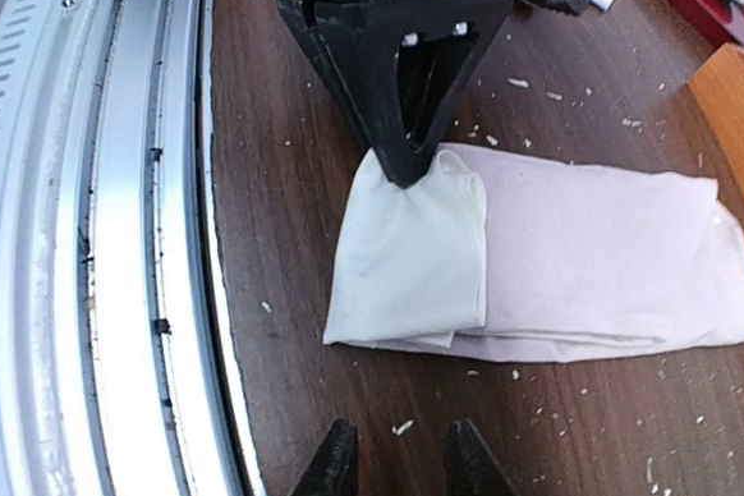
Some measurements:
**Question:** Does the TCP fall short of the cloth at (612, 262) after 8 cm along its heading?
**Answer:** yes

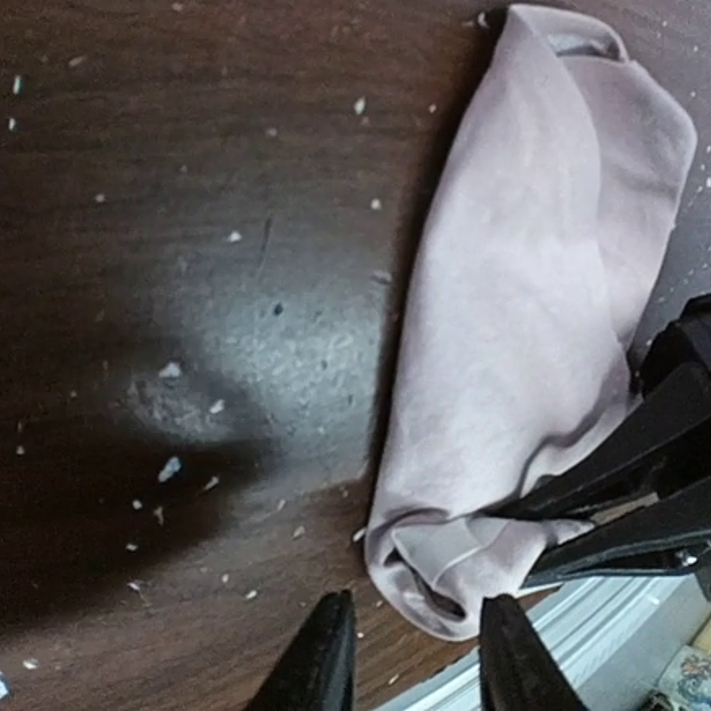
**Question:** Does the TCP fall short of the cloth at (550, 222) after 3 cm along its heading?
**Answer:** yes

